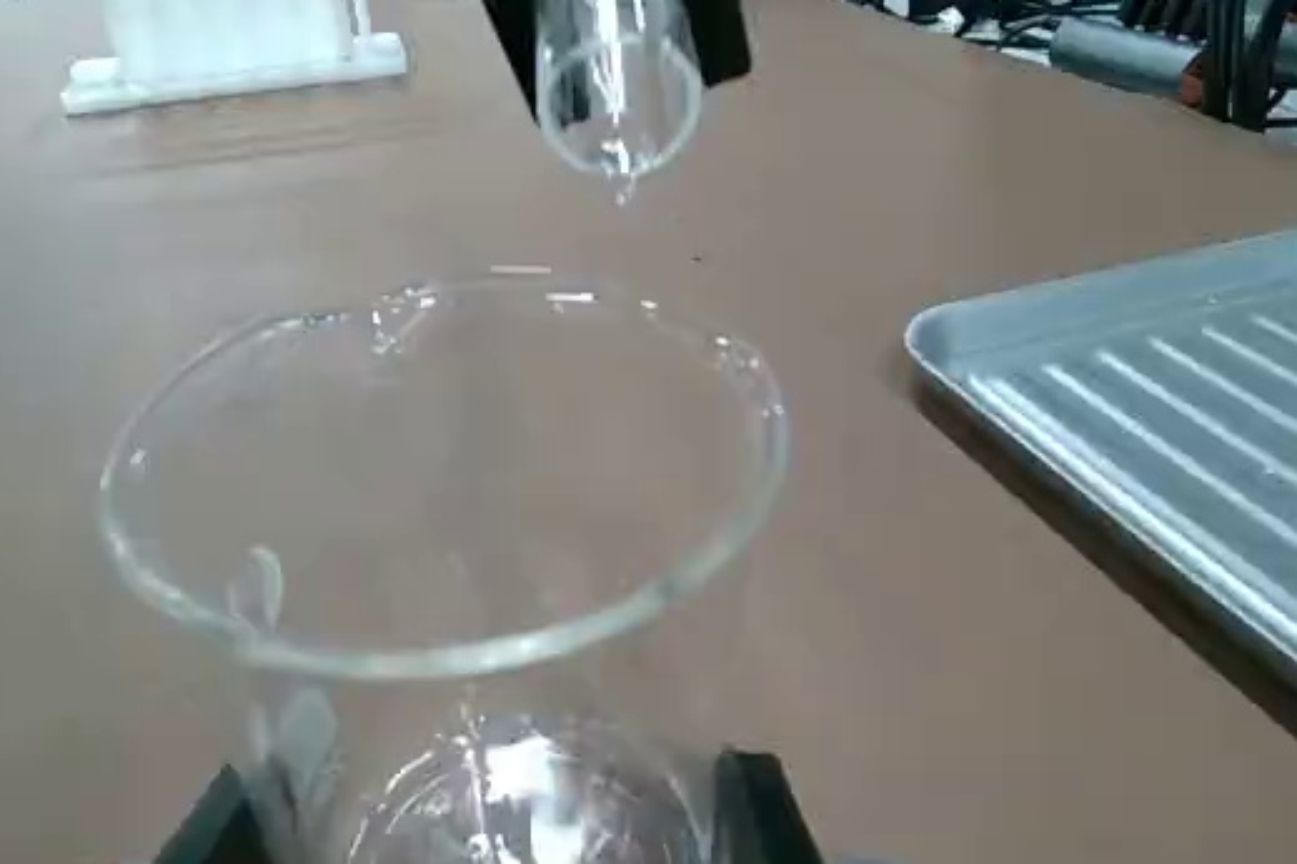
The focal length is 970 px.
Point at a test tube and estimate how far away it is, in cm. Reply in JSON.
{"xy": [619, 76], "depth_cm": 14.7}
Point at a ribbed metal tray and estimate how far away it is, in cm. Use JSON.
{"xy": [1188, 384], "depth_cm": 28.2}
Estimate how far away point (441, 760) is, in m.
0.183
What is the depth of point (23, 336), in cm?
36.2
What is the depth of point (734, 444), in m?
0.279
